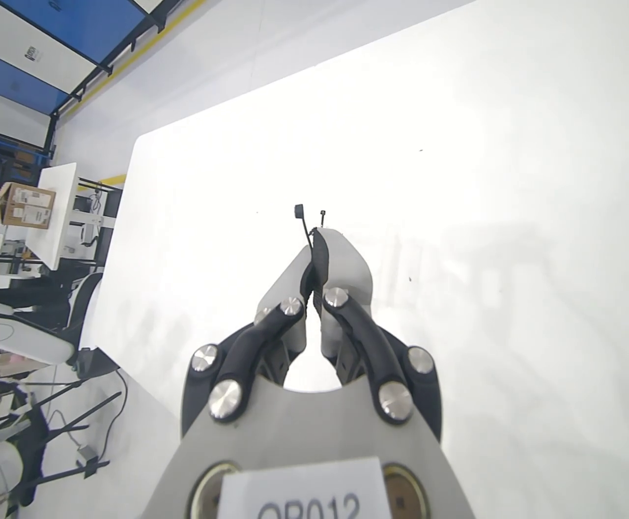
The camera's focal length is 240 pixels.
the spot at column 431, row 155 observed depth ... 23 centimetres
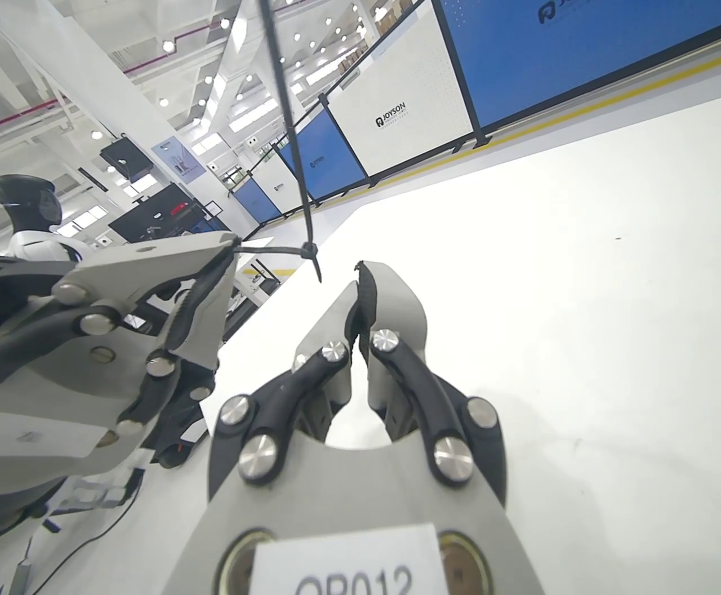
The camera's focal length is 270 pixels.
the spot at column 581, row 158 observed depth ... 33 centimetres
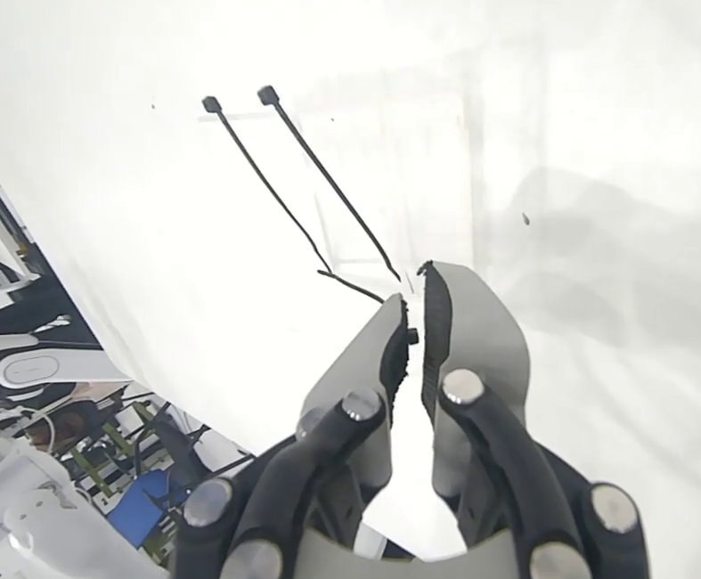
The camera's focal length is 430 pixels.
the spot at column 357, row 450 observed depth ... 8 centimetres
